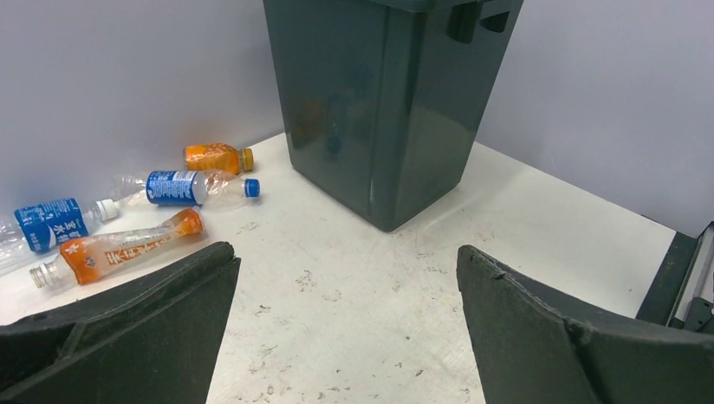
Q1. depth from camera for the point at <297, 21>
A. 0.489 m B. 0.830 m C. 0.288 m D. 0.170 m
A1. A.

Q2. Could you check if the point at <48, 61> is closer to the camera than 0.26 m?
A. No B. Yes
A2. A.

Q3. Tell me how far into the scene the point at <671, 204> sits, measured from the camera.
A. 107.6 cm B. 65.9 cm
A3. B.

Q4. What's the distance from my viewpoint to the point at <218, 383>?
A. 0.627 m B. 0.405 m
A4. B.

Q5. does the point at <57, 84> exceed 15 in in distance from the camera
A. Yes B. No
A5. A.

